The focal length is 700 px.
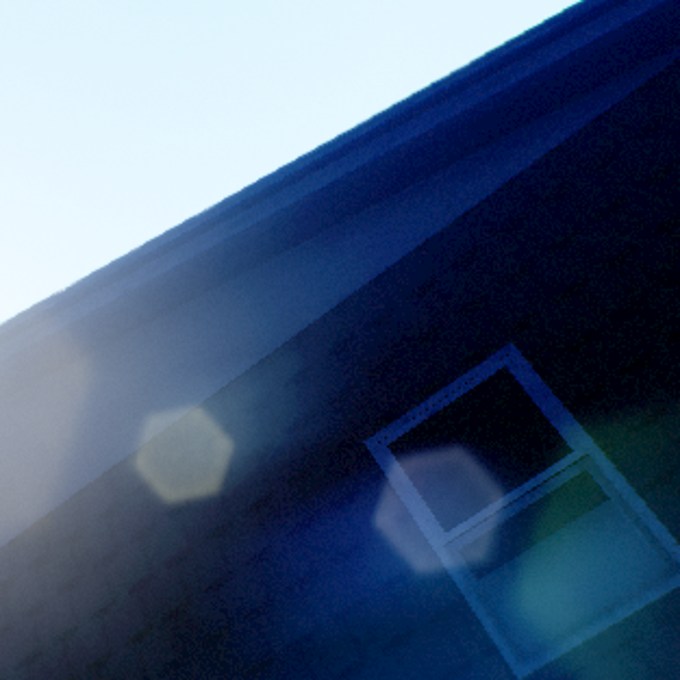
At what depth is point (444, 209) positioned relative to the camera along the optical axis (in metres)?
4.78

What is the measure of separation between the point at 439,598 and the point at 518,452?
4.71m

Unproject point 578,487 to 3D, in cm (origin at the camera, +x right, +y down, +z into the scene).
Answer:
(379, 237, 1109)

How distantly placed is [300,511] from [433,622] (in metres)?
1.04

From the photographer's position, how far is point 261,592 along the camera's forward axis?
157 inches

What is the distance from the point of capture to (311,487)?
13.7ft

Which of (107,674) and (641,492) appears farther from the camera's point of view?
(107,674)

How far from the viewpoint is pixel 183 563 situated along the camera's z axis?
13.8 ft

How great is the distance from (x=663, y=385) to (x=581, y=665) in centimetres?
155

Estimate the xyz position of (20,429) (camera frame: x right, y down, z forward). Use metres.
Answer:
(-2.42, 0.67, 5.10)

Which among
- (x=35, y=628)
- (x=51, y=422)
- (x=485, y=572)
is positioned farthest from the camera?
(x=485, y=572)

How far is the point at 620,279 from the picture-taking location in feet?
13.8

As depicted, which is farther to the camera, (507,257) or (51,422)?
(51,422)

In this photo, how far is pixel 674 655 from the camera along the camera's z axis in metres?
3.25

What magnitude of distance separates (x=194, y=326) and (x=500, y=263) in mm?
2104

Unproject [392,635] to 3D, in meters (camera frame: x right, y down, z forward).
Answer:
(0.30, 1.63, 3.65)

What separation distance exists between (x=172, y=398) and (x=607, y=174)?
10.1 feet

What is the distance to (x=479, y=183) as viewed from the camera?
4787mm

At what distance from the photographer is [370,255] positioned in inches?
189

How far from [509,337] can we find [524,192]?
38.6 inches

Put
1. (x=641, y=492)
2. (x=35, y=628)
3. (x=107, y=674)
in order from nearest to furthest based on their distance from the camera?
(x=641, y=492) < (x=107, y=674) < (x=35, y=628)

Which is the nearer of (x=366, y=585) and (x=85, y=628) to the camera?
(x=366, y=585)

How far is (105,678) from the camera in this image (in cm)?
402
